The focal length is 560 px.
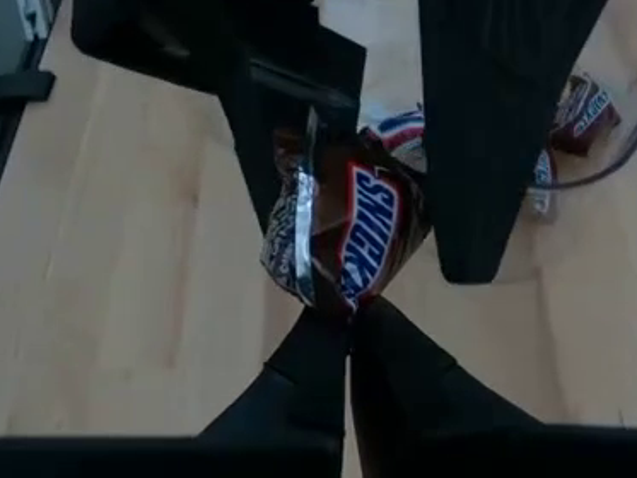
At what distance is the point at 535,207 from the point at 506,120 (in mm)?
218

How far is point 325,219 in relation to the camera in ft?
0.306

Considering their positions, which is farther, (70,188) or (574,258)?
(70,188)

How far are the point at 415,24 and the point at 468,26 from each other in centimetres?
30.5

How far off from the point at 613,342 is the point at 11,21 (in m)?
0.490

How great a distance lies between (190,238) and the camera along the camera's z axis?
0.320 m

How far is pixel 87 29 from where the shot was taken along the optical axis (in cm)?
15.1

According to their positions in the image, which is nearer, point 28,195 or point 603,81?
point 603,81

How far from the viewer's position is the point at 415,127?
0.296 meters

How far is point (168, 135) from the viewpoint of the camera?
1.178ft

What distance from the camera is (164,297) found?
305 mm

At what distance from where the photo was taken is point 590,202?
0.292m

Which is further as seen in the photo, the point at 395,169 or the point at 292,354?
the point at 395,169

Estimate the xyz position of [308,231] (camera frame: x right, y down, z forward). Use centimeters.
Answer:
(-0.2, -0.1, 9.2)

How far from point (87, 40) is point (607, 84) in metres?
0.286

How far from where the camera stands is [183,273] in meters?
0.310

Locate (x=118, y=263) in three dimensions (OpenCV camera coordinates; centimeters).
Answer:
(-11.8, 1.5, 31.9)

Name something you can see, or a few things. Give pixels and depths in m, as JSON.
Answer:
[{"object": "small brown wrapped candy", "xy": [350, 227], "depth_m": 0.094}]
